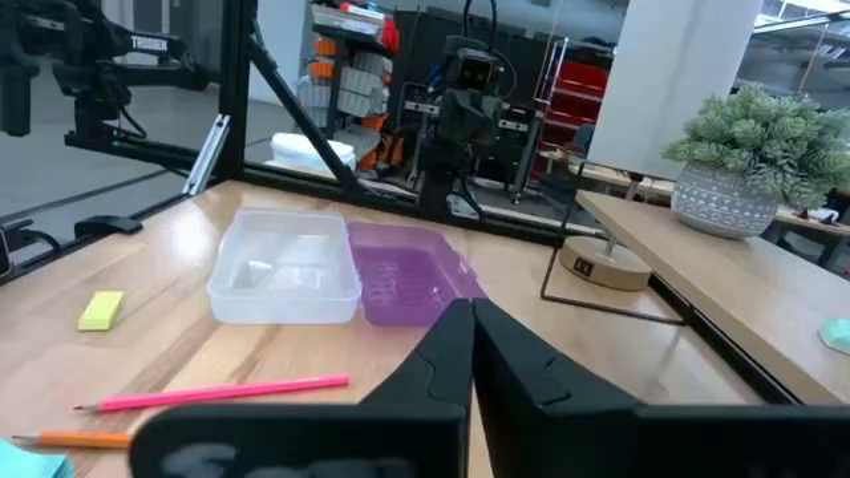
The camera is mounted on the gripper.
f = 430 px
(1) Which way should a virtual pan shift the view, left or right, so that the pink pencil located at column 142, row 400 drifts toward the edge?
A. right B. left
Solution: A
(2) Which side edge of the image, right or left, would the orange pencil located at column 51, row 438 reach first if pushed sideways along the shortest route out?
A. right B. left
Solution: B
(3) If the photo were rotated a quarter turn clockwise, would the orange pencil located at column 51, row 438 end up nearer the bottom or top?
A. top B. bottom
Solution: A
